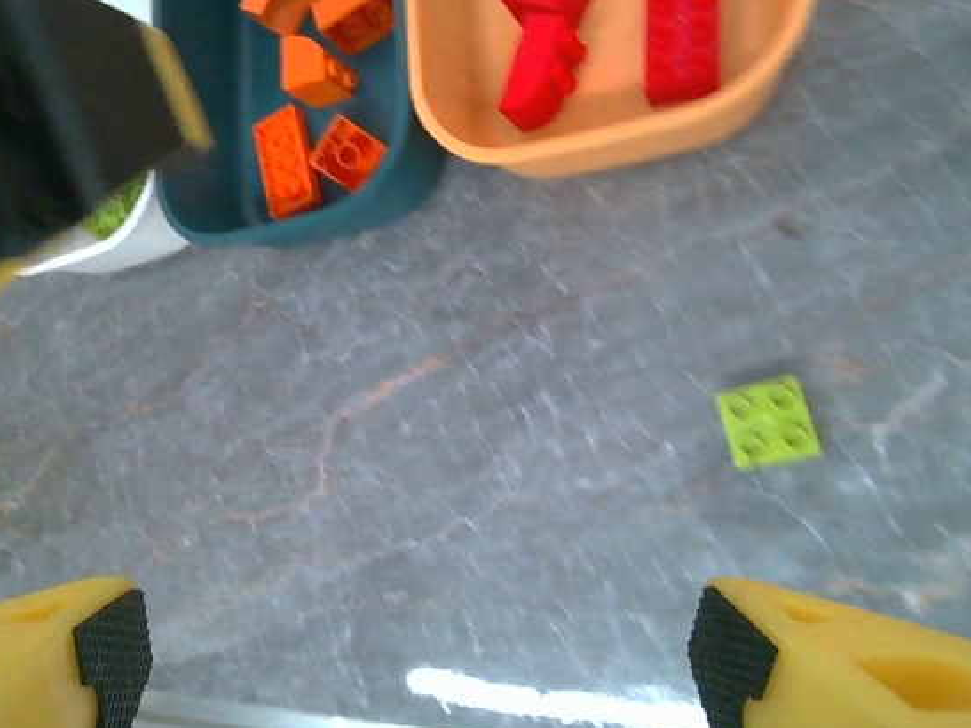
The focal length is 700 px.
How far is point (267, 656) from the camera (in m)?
0.410
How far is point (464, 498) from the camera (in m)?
0.359
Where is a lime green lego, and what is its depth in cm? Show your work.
Pixel: (767, 421)
Edges: (756, 381), (780, 463)
Size in pixels = √((780 - 756)² + (463 - 381)²) = 85 px
Real size ≈ 3.4 cm
Depth = focal length × real size / size in pixels = 700 × 3.4 / 85 = 28.0 cm
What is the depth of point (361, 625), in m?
0.381
